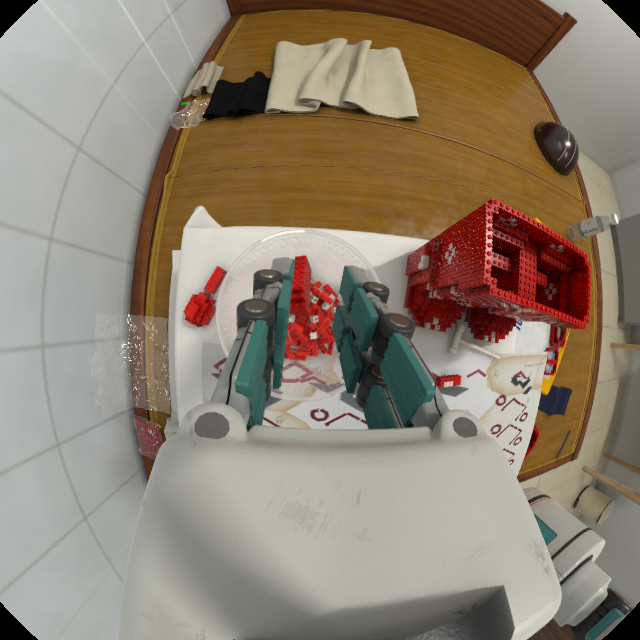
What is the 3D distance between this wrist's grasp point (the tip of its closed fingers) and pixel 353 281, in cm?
2.9

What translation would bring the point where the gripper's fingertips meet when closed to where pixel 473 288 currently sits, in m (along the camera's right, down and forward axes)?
(0.113, -0.018, 0.013)

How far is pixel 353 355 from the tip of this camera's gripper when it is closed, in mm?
37

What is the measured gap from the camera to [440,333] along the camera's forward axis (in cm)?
28.1

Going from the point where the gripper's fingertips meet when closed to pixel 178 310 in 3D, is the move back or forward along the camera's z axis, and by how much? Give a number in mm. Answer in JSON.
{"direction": "forward", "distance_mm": 128}

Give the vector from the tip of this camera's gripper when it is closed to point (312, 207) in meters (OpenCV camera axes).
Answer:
(-0.015, -0.256, 0.408)

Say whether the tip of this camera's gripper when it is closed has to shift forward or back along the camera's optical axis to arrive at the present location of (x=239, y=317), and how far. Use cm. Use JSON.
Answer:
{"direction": "back", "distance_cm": 5.9}

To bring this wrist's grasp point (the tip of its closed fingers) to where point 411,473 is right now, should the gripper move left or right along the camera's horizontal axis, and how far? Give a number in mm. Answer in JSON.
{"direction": "right", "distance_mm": 21}

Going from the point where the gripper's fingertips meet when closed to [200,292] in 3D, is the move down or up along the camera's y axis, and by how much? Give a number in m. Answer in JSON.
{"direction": "up", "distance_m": 0.025}

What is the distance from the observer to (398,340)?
0.091 meters

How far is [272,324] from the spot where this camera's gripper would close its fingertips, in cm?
5.6

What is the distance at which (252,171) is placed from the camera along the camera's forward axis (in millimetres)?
554

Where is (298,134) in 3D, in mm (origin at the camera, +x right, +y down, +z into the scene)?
(-57, -490, 555)

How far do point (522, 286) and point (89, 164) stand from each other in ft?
2.423

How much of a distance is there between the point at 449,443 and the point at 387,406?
49mm

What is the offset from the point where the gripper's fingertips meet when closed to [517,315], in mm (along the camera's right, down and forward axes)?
(177, 1, 32)

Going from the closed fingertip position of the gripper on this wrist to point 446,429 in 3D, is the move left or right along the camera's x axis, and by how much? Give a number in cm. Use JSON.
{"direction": "right", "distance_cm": 3.4}

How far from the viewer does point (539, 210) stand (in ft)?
1.857

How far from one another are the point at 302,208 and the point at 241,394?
56.6cm

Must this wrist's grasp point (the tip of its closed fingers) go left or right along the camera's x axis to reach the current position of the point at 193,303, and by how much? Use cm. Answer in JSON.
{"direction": "left", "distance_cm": 13.4}
